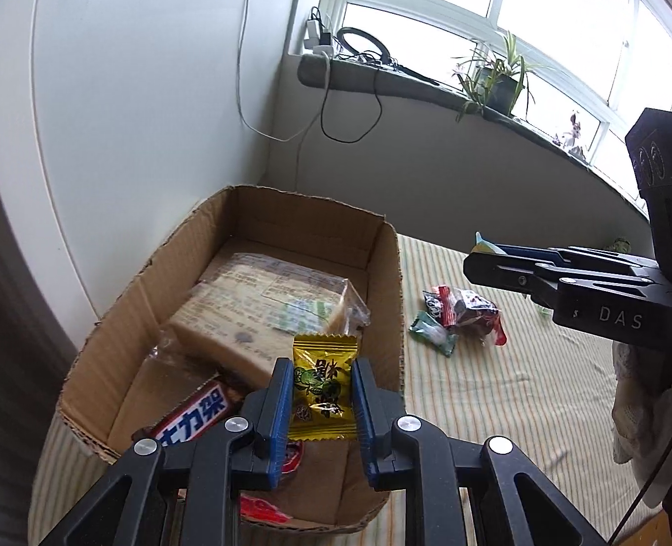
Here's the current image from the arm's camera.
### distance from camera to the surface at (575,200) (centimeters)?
Roughly 67.9 centimeters.

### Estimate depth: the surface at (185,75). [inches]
Roughly 9.4 inches.

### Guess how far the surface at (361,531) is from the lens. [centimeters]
Roughly 13.2 centimeters.

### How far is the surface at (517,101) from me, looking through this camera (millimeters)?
Roughly 593 millimeters.

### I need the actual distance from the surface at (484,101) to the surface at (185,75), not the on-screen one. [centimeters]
Roughly 61.2 centimeters.

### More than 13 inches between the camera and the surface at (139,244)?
No.

